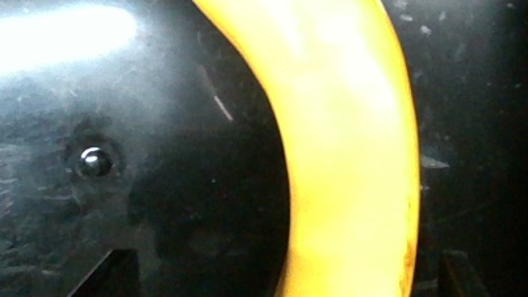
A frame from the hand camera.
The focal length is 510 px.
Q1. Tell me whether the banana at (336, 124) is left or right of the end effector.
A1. right

